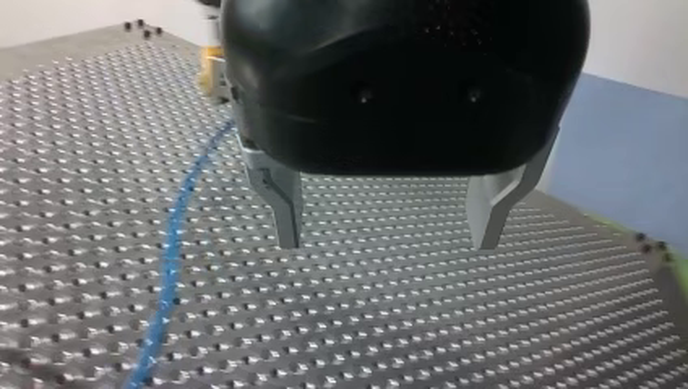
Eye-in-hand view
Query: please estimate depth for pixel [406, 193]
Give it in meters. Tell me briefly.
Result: Relative to the camera, pixel [406, 193] sits at a depth of 0.55 meters.
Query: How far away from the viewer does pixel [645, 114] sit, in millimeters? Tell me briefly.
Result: Along the camera's viewing axis, pixel [645, 114] is 998 millimeters out.
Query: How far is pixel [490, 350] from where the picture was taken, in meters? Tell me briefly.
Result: The camera sees pixel [490, 350] at a depth of 0.39 meters.
